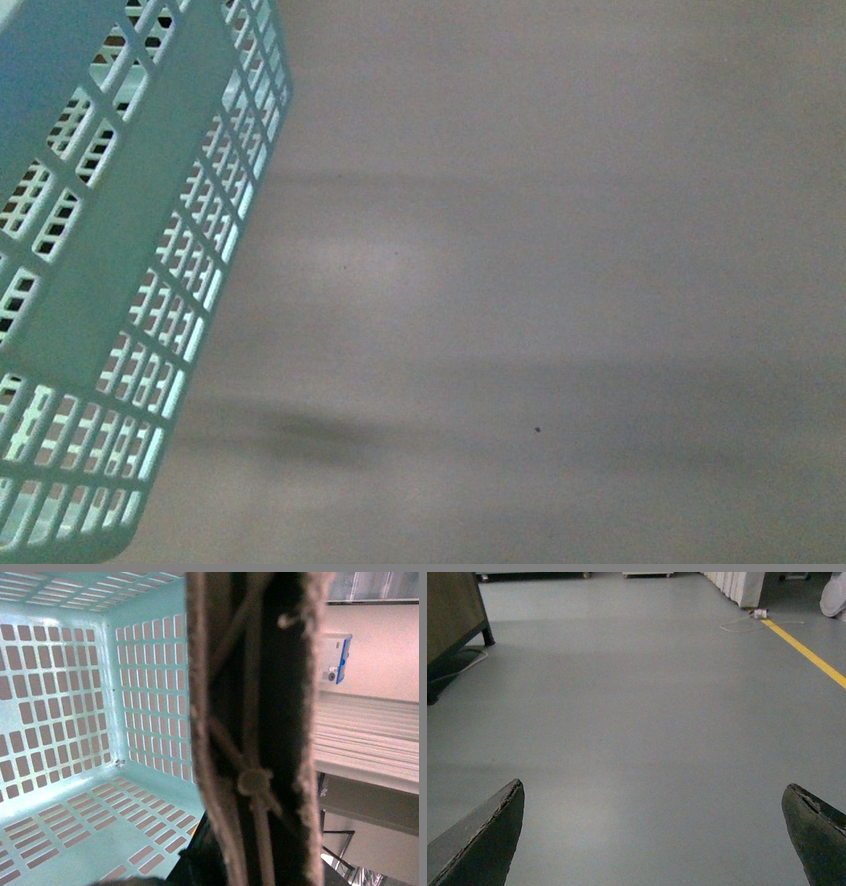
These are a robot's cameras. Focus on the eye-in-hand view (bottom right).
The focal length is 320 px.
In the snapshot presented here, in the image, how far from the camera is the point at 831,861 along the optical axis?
80 millimetres

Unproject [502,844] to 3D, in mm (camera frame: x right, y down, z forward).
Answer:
(-36, 31, 83)

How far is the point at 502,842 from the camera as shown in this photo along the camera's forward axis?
8.2 centimetres

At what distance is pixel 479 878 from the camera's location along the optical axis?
74 millimetres

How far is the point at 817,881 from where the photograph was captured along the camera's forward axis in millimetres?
86

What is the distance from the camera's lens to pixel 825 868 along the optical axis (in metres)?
0.083

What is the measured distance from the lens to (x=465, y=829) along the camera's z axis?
7.4cm

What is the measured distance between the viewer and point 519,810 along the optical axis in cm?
9.2

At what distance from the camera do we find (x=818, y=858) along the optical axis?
3.34 inches

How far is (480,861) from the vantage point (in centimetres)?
7.3
